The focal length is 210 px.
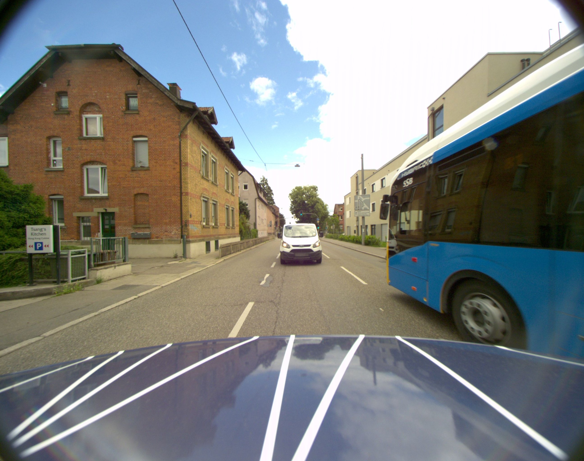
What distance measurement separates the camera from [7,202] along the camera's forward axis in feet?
21.4

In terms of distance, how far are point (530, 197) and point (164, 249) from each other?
13.9m

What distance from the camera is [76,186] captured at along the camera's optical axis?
11726 millimetres

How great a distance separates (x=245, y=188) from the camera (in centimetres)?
3696

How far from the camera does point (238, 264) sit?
10864 millimetres

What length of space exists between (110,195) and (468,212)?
15.8 metres

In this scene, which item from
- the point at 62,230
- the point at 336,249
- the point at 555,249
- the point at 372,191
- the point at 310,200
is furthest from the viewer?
the point at 310,200

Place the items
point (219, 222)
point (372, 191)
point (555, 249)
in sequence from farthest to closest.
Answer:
1. point (372, 191)
2. point (219, 222)
3. point (555, 249)

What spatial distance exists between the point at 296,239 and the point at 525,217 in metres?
7.63

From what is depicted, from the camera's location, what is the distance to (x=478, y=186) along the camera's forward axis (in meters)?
2.49

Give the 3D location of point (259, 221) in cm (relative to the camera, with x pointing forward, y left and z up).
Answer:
(3677, 600, 200)

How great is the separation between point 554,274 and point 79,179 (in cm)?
1790

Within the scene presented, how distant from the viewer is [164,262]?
11130mm

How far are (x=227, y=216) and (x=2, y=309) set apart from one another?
586 inches

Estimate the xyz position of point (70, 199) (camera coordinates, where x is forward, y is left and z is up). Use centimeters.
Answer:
(1176, 1278, 189)

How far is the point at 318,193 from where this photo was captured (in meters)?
70.4

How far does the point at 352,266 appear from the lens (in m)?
9.52

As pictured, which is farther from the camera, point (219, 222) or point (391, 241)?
point (219, 222)

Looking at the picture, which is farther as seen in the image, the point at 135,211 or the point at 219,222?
the point at 219,222

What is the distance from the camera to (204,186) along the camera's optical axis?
13.8m

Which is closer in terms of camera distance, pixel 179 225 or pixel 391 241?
pixel 179 225

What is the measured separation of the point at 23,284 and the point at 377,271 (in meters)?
11.4

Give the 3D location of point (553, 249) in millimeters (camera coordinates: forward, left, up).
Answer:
(2246, -2849, -177)
